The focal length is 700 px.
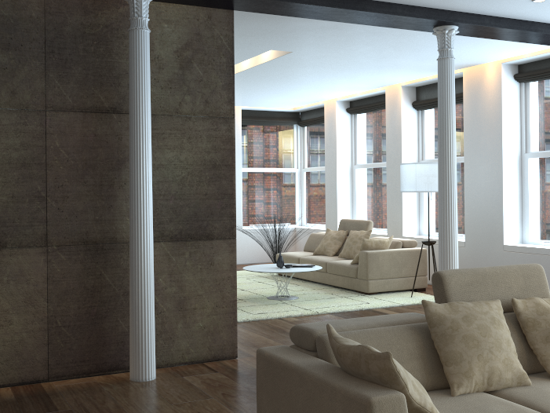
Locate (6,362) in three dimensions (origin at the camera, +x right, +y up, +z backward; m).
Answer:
(-1.93, -1.12, -4.97)

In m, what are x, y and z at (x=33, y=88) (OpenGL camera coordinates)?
(-1.77, 0.87, -5.02)

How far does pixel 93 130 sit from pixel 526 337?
3324 mm

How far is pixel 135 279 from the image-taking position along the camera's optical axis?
512cm

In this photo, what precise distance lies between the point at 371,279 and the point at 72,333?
4.91 metres

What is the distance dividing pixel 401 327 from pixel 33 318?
282 centimetres

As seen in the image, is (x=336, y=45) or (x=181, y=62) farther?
(x=336, y=45)

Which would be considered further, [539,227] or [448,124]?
[539,227]

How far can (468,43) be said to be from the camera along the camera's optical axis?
25.4ft

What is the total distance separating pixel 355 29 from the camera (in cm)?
695

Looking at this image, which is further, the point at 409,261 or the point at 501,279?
the point at 409,261

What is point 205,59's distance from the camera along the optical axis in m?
5.65

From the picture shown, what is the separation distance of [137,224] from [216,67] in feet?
4.96

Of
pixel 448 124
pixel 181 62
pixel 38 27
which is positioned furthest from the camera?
pixel 448 124

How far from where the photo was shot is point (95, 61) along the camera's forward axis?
17.2 ft

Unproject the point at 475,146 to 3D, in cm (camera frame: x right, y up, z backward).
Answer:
(268, 81, -945)

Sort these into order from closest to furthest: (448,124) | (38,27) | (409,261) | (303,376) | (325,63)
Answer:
(303,376), (38,27), (448,124), (325,63), (409,261)

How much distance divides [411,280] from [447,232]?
3.13 meters

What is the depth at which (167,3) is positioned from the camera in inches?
216

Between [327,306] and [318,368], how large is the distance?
518 centimetres

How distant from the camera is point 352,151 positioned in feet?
41.3

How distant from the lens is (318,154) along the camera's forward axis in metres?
13.7

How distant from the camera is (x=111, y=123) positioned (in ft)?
17.4
